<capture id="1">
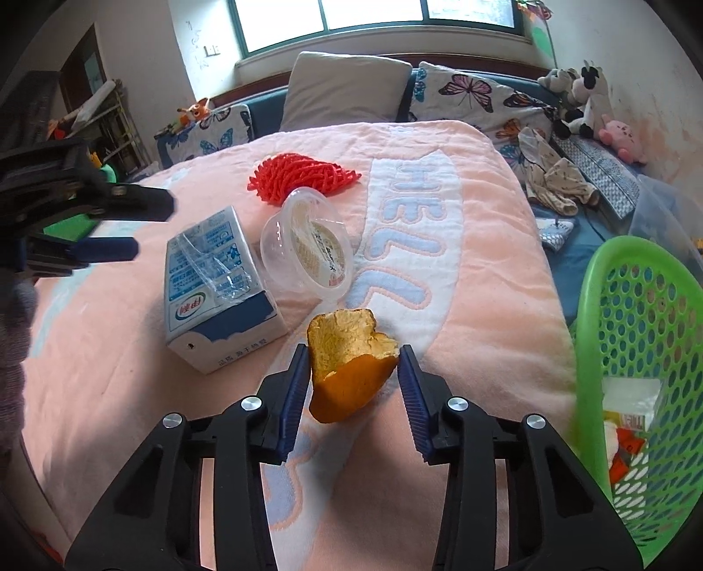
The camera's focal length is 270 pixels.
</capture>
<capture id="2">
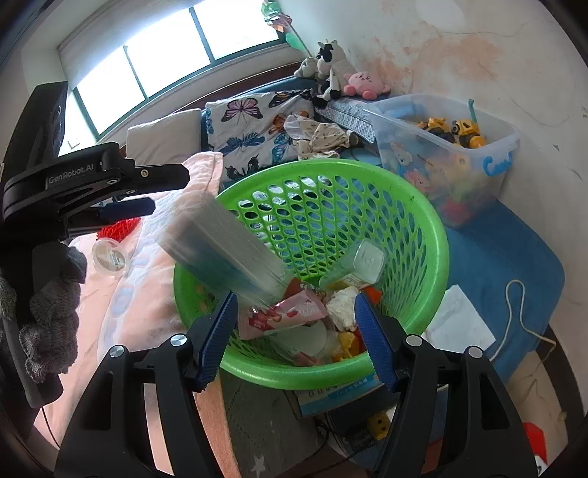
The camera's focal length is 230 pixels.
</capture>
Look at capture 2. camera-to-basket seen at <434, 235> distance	18 cm
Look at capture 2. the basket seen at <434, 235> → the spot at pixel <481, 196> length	45 cm
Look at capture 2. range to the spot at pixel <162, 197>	42 cm
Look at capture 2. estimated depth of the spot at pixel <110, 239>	27 cm
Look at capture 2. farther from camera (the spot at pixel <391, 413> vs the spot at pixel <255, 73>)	the spot at pixel <255, 73>
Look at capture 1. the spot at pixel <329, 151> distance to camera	34 cm
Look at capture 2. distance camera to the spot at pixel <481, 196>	44 cm
